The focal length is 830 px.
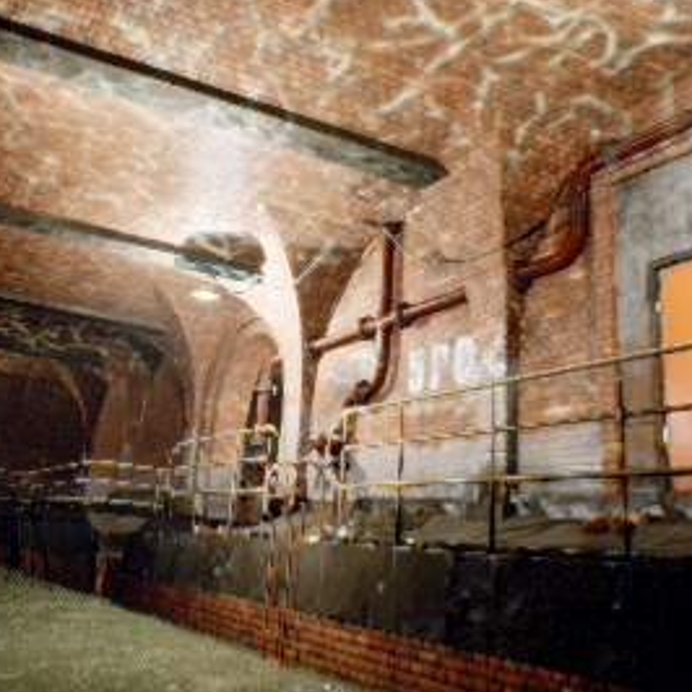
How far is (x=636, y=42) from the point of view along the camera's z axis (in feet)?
26.4

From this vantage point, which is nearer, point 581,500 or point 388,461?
point 581,500

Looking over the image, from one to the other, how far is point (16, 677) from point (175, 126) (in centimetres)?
1545

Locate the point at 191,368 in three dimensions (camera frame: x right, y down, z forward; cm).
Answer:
(-352, 43, 1836)

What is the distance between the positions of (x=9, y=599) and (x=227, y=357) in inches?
403

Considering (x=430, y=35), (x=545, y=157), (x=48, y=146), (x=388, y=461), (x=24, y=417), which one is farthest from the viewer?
(x=24, y=417)

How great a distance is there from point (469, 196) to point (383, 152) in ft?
3.99

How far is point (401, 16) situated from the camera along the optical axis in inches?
304

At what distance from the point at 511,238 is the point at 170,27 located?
4.61 meters

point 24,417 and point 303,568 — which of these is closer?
point 303,568

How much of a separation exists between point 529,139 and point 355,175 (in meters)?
2.41

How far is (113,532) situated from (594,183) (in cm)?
1090

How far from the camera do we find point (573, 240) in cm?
933

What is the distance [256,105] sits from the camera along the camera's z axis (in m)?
8.69

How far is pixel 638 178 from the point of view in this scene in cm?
880

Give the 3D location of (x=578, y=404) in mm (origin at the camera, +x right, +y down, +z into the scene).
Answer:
(2382, 562, 9137)

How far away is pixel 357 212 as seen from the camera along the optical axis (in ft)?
40.7

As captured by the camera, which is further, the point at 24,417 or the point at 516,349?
the point at 24,417

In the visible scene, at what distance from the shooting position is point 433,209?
10.5 m

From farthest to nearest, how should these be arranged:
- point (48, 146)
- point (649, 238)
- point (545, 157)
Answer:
point (48, 146) → point (545, 157) → point (649, 238)

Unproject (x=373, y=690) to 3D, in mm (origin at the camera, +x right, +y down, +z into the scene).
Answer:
(184, 2921, 7512)

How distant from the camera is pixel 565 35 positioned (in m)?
7.97

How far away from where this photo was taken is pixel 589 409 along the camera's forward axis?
9.00m
